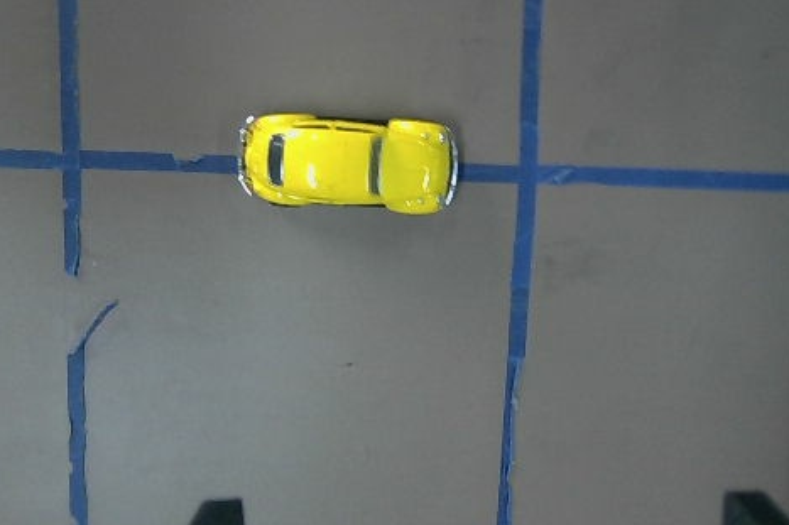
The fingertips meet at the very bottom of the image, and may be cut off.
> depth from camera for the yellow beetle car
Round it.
0.40 m
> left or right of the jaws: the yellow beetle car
left
